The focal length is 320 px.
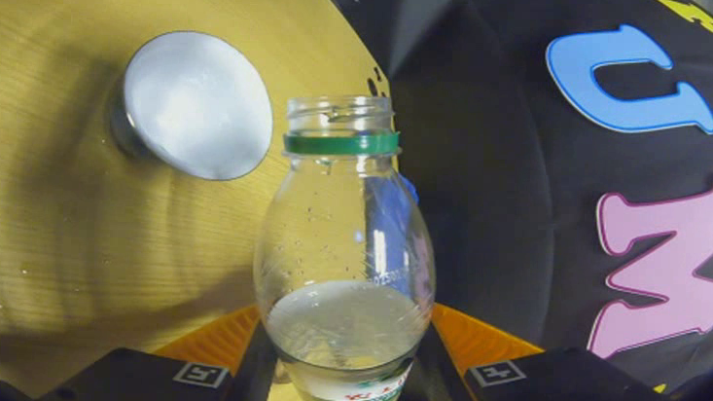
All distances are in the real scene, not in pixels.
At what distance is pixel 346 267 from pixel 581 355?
0.088m

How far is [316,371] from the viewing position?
3.95 inches

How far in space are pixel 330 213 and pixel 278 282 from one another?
3.1 centimetres

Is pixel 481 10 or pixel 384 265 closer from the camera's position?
pixel 384 265

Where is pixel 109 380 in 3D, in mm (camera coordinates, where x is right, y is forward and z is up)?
(-69, 55, -57)

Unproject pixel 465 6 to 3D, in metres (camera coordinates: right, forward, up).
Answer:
(0.288, 0.648, 0.567)

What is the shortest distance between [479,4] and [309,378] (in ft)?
2.945

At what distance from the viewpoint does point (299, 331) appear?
0.097 m

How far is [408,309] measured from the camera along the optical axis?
10.1 centimetres

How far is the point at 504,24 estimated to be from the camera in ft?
1.994

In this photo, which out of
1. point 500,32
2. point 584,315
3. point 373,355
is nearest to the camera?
point 373,355

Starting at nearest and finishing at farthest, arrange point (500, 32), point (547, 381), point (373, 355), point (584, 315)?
point (547, 381) → point (373, 355) → point (584, 315) → point (500, 32)

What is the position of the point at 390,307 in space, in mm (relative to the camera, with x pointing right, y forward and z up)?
(11, 98, -39)

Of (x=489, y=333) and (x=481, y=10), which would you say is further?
(x=481, y=10)

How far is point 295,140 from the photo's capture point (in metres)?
0.091

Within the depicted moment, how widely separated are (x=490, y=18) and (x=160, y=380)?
89.0 cm

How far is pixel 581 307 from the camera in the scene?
422 mm

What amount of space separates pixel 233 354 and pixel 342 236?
60 millimetres

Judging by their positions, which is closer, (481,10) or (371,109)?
(371,109)

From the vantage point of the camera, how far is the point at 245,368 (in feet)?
0.278

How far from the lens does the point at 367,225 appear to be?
0.094 meters

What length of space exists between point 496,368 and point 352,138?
88 mm

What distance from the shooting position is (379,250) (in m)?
0.095
